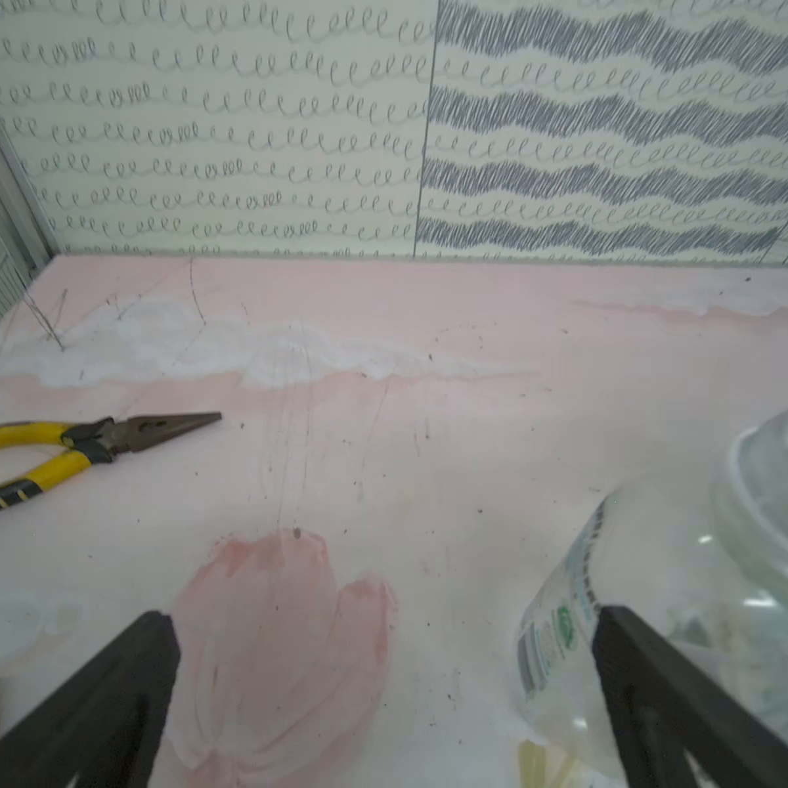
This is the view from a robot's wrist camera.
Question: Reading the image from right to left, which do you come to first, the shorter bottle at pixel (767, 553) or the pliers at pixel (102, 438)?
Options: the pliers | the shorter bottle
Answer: the shorter bottle

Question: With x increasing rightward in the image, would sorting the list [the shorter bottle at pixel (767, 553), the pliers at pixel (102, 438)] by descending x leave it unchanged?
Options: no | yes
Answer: yes

